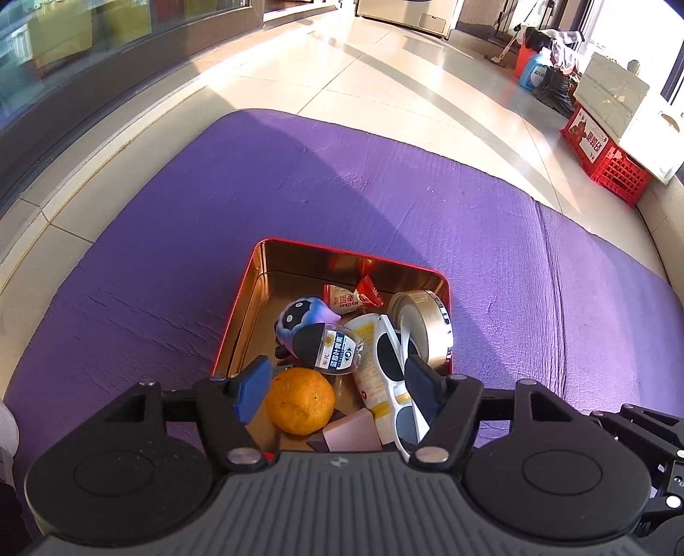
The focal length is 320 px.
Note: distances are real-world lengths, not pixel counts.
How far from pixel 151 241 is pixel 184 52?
64.0 centimetres

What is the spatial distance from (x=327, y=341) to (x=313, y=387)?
0.120ft

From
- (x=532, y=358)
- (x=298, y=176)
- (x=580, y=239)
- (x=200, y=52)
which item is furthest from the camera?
(x=200, y=52)

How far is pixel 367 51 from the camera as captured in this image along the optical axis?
3.174 ft

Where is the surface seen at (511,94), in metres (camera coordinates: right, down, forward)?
(0.726, -0.798, 1.015)

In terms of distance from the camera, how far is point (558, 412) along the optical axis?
66 mm

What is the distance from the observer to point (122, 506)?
3.8 cm

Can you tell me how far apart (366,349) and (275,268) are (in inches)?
5.20

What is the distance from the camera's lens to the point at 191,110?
56.1cm

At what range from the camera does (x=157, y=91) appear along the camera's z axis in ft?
1.765

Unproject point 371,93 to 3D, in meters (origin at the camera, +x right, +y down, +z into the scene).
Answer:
(0.084, -0.484, 0.699)

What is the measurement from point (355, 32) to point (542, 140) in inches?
40.10

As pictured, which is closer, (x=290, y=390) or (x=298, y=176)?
(x=290, y=390)

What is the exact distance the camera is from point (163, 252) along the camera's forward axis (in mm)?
335

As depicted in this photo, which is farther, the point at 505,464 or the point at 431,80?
the point at 431,80

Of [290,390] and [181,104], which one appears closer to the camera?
[290,390]

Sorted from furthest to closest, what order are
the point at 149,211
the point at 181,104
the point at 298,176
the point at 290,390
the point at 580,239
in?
the point at 181,104 → the point at 580,239 → the point at 298,176 → the point at 149,211 → the point at 290,390

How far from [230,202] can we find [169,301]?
0.159 meters

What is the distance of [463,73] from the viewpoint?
3.354 feet

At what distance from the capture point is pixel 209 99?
1.951 ft

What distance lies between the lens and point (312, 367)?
0.240 m

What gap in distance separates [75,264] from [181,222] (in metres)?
0.173

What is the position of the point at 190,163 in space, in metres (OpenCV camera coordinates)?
(-0.229, -0.189, 0.431)
